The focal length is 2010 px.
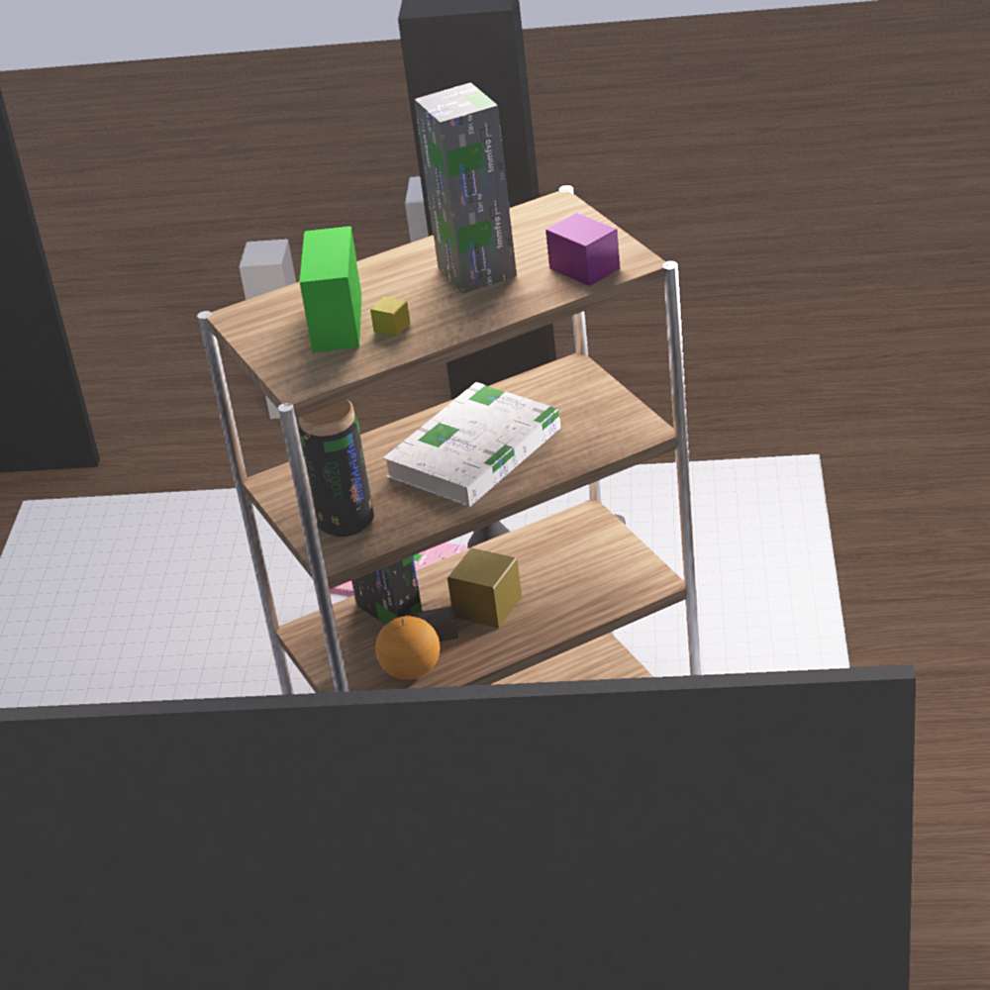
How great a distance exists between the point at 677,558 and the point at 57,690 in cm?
90.0

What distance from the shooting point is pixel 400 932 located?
7.123ft

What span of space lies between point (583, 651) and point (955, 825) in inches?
50.22

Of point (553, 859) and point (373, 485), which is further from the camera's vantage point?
point (373, 485)

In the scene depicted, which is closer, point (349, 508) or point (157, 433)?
point (349, 508)

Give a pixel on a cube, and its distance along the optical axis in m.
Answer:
(390, 316), 2.135 m

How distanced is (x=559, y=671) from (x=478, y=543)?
0.208m

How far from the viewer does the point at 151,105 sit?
6721mm

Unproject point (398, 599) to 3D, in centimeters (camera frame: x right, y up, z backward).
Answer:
(-11.6, -12.6, -242.8)

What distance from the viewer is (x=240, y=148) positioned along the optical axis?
6.376 meters

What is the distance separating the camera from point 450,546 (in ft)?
9.762

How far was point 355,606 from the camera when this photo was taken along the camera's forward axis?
2512 millimetres

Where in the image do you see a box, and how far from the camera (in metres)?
(331,289), 2.096 metres

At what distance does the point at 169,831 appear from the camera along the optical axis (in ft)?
6.880

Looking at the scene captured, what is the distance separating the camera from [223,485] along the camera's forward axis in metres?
4.861

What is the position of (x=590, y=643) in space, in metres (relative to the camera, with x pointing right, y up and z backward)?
(0.131, -0.203, -2.757)

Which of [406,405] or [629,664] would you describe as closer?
[629,664]

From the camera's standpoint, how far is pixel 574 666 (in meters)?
2.720

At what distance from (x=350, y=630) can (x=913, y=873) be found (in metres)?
1.569
